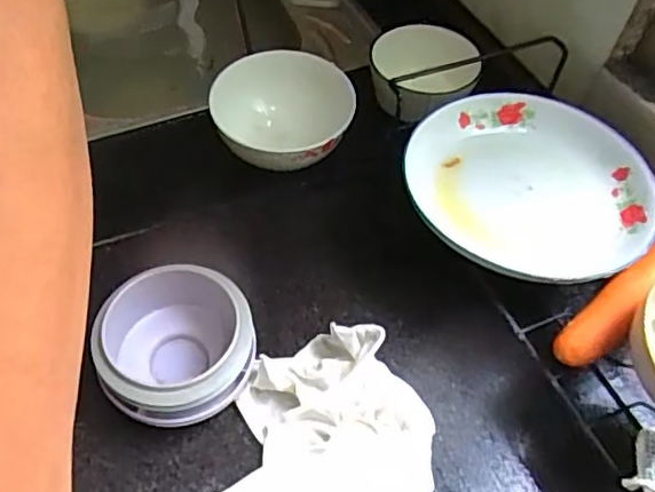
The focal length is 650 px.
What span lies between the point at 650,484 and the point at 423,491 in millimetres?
149

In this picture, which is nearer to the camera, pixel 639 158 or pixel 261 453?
pixel 261 453

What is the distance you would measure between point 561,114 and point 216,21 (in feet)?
1.721

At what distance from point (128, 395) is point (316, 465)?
0.447 feet

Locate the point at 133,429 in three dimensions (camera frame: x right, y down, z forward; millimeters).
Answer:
(-143, 134, 478)

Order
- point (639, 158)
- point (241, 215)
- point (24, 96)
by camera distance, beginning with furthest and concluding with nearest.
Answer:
point (241, 215) → point (639, 158) → point (24, 96)

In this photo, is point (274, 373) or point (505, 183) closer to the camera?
point (274, 373)

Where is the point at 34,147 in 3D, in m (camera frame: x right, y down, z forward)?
(-0.075, -0.025, 0.159)

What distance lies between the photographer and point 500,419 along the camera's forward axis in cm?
50.5

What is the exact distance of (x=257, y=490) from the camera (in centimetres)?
45.6

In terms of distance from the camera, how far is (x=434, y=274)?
2.083 feet

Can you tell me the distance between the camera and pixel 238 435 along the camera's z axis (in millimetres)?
485

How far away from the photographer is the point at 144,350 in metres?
0.508

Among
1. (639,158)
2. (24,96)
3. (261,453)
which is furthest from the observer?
(639,158)

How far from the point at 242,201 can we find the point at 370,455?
0.846 feet

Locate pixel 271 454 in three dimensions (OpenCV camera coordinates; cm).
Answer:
(-4.0, 14.5, 47.0)

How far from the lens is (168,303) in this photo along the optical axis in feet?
1.697

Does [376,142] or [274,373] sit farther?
[376,142]

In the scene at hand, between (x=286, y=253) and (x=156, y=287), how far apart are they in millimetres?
159

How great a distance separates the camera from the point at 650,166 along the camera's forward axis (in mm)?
536

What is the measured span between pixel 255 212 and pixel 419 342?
0.620 feet

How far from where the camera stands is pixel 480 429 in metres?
0.501

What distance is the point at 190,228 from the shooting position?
0.596 m
